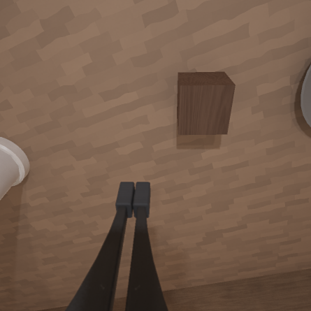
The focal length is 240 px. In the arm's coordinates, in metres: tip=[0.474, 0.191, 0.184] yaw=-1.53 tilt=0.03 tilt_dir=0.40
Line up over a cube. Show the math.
Cube: at (204, 103)
Spot straight below the gripper: (155, 73)
Error right in the picture ~ 0.057 m
Error up in the picture ~ -0.017 m
Picture right, in the arm's axes = (cos(yaw), sin(yaw)) = (cos(-1.53), sin(-1.53)) = (0.041, -0.999)
Picture up, in the arm's axes = (-sin(yaw), cos(yaw)) = (0.999, 0.041)
Move = error right * picture right + error up * picture up = 0.057 * (0.041, -0.999) + (-0.017) * (0.999, 0.041) = (-0.015, -0.058) m
Goal = tip + move = (0.474, 0.191) + (-0.015, -0.058) = (0.459, 0.133) m
Distance to move = sqrt((-0.015)**2 + (-0.058)**2) = 0.060 m
Lined up already (within 0.02 m)? 0.060 >= 0.02, so no
